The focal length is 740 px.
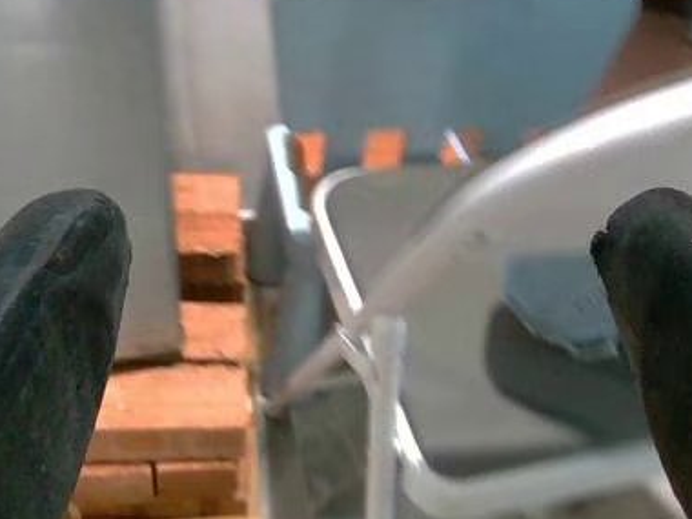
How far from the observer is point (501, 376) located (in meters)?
0.603

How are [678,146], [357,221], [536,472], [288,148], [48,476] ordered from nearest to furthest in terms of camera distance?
[48,476], [678,146], [536,472], [357,221], [288,148]

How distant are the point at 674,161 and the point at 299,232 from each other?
608mm

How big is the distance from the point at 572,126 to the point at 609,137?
0.017m

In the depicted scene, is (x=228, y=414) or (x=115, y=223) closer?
(x=115, y=223)

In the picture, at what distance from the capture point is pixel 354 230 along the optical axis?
0.737 meters

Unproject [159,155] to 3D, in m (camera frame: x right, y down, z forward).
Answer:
(-0.174, -0.097, 0.674)

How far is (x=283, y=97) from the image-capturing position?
2.442ft

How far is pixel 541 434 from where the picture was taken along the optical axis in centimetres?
56.9

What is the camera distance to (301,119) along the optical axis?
2.523ft

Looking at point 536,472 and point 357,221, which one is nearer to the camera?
point 536,472

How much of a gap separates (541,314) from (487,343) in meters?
0.056

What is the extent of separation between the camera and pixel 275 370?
3.354 ft

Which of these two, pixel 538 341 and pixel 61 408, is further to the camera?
pixel 538 341

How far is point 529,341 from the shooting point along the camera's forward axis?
2.064ft

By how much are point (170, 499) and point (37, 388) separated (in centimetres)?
85.1

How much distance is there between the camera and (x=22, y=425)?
6.8 centimetres

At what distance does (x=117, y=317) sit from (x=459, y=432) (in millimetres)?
495

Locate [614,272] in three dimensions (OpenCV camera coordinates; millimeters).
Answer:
(36, 2, 102)

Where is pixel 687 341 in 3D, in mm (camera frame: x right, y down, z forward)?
(37, 9, 84)

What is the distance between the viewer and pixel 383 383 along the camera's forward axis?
54.1cm

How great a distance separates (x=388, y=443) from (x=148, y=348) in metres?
0.364

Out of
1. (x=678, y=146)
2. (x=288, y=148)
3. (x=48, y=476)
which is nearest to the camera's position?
(x=48, y=476)
